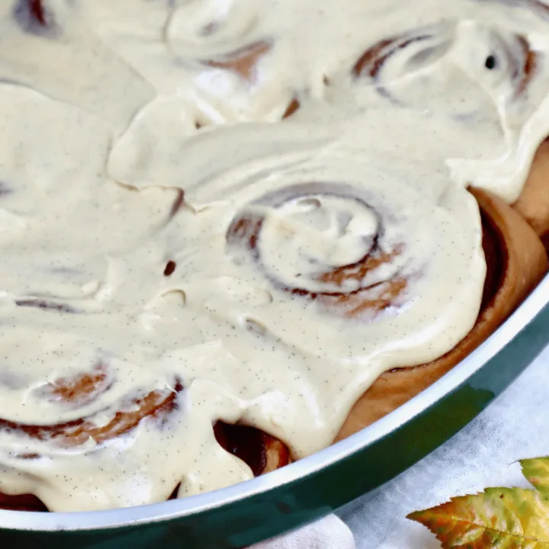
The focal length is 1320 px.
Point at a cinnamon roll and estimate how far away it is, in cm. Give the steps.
Location: (496, 305)
Opposite edges: (343, 438), (531, 229)
Span in pixels = √((531 − 343)² + (438 − 229)²) = 281 px
Actual span ≈ 8.0 cm
Distance = focal length × actual span / span in pixels = 1320 × 8.0 / 281 = 37.6 cm
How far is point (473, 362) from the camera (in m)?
0.35
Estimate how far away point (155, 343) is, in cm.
36.4
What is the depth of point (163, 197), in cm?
40.8
